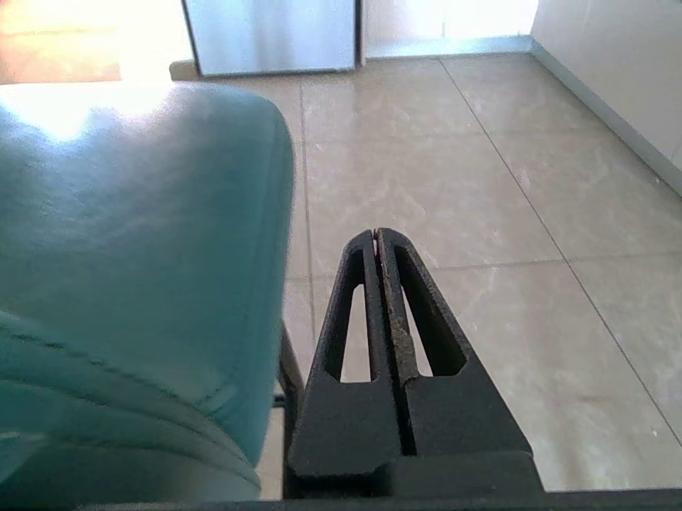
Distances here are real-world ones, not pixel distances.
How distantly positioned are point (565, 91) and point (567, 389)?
1322mm

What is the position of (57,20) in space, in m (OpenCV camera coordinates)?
(-1.551, -1.287, 2.490)

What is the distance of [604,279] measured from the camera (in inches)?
41.90

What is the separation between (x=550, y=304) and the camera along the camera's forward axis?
1016mm

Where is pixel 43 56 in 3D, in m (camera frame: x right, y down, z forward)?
(-1.384, -0.928, 2.115)

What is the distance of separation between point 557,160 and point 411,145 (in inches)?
17.94

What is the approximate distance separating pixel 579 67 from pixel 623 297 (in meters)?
0.972

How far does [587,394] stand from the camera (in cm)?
85.0

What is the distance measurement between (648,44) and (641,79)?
0.094 meters

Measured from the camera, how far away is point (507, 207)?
1.276 meters

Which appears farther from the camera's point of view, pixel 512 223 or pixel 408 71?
pixel 408 71

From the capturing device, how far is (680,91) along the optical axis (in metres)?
1.172

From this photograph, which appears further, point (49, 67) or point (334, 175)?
point (49, 67)

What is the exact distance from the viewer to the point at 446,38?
6.232 ft

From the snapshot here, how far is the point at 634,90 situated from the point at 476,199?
58.4cm

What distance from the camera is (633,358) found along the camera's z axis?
35.79 inches

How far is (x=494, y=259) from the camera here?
3.692 ft

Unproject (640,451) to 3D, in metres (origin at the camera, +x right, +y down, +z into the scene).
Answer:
(0.513, 0.335, 0.770)

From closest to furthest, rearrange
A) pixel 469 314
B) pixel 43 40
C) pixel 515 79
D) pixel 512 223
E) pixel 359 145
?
1. pixel 469 314
2. pixel 512 223
3. pixel 359 145
4. pixel 515 79
5. pixel 43 40

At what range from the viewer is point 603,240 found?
1158mm

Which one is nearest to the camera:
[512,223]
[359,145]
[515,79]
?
[512,223]

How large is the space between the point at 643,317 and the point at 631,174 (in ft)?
1.869

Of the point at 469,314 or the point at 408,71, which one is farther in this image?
the point at 408,71
